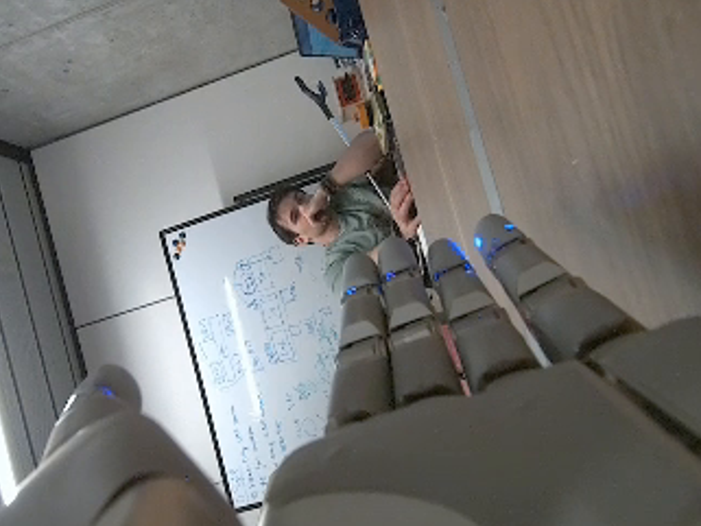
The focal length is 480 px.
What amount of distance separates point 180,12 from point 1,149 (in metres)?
1.174

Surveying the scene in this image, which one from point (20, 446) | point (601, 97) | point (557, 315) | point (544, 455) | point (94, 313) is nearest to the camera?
point (544, 455)

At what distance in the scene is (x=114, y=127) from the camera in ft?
7.859

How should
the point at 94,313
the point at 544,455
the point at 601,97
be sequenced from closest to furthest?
the point at 544,455 → the point at 601,97 → the point at 94,313

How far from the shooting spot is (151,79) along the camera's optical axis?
218.0 cm

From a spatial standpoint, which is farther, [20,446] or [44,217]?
[44,217]

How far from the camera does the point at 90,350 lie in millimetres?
2341

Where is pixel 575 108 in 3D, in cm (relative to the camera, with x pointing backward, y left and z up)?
(-17.1, -7.3, 4.7)

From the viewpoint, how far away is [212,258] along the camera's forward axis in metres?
2.089

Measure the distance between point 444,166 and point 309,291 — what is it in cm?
172.7

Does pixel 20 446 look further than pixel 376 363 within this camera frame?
Yes

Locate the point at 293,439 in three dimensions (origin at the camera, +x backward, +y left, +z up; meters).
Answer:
(-2.046, 0.253, -0.699)

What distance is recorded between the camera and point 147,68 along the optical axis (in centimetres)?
207.9

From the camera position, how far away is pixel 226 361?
6.786ft

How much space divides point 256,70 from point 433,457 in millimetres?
2553

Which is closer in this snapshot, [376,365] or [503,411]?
[503,411]

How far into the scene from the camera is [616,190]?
16.0 cm

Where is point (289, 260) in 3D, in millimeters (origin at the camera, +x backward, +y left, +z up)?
(-2082, 275, 8)

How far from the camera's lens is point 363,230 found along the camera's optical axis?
66.94 inches

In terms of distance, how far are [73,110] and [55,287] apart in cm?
80.4

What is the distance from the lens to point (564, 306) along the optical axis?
10.2 cm

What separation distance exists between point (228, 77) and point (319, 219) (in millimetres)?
1112

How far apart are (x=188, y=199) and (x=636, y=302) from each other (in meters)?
2.404
